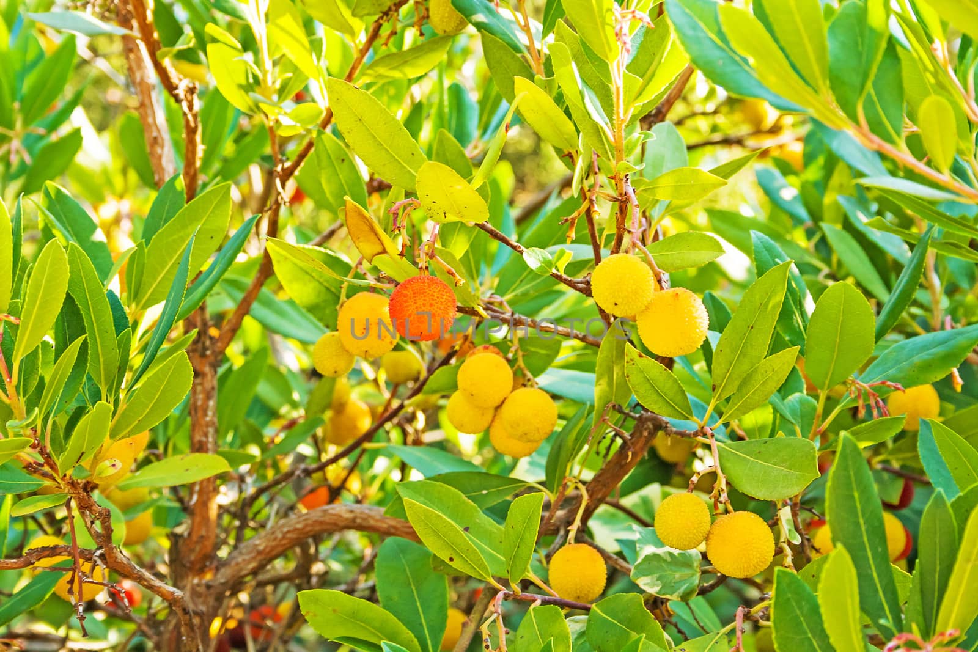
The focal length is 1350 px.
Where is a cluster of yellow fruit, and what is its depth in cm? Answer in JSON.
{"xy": [650, 305], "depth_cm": 41.2}
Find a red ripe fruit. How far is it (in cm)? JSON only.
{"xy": [423, 308], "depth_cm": 41.6}
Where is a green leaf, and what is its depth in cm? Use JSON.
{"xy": [863, 534], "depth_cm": 34.3}
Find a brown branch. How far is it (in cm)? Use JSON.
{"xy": [299, 533], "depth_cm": 51.4}
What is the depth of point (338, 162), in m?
0.472
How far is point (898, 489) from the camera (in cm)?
53.0
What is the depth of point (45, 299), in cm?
38.0
